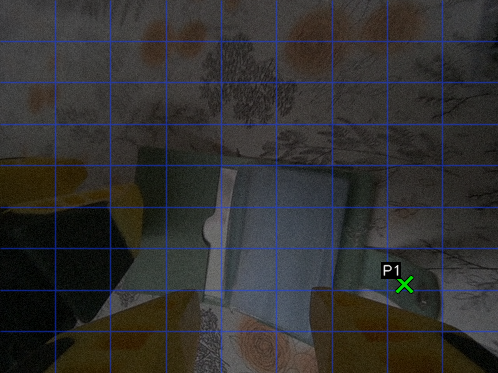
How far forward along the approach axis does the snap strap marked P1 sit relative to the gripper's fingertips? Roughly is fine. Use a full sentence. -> Measured along the approach axis, the fingertips are short of the snap strap marked P1 by 5 cm.
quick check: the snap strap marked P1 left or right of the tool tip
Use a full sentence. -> To bring the tool in line with the snap strap marked P1, nudge it right.
